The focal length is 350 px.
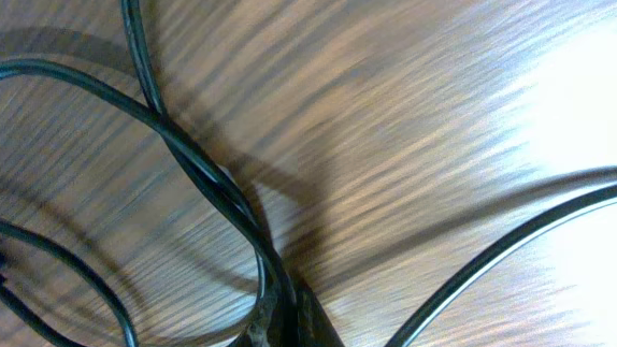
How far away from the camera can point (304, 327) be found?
68mm

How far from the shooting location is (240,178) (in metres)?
0.085

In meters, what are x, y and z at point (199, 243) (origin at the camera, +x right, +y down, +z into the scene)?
(-0.030, 0.019, 0.095)

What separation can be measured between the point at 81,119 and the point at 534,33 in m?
0.102

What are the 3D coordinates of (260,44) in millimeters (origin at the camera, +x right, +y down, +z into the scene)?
(-10, -27, 72)

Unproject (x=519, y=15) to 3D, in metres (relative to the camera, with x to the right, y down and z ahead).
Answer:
(0.037, -0.028, 0.063)

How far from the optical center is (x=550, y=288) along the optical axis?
8.2 centimetres

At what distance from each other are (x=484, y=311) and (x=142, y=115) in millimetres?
95

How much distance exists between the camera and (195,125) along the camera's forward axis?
81mm

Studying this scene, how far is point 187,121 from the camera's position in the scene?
0.081 meters

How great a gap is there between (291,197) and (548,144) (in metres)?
0.055

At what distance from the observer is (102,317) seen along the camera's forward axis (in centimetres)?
11.4

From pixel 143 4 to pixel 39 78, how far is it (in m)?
0.036

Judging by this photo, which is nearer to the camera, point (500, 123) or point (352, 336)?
point (500, 123)

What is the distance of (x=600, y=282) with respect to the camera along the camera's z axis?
0.080 meters

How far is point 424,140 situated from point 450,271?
0.112 feet

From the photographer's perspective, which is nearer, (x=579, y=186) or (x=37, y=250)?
(x=579, y=186)

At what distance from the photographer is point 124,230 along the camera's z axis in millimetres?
98

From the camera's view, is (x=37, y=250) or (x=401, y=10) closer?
(x=401, y=10)

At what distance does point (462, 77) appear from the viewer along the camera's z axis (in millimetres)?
68

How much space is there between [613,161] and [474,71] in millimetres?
33
